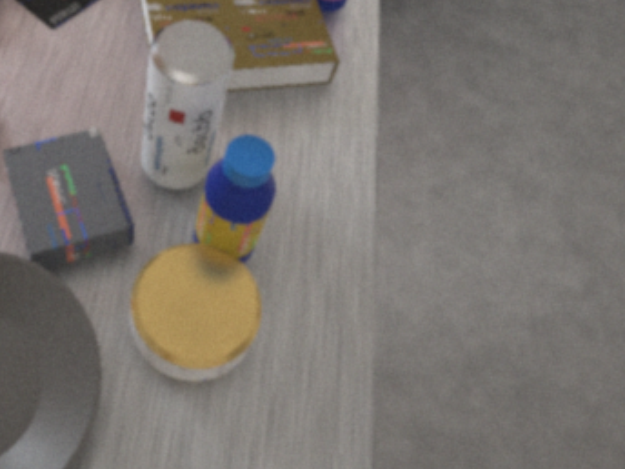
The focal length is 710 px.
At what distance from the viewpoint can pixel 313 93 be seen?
0.605m

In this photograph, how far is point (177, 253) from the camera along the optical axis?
1.536 feet

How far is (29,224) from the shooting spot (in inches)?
18.01

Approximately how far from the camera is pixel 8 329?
0.447 meters
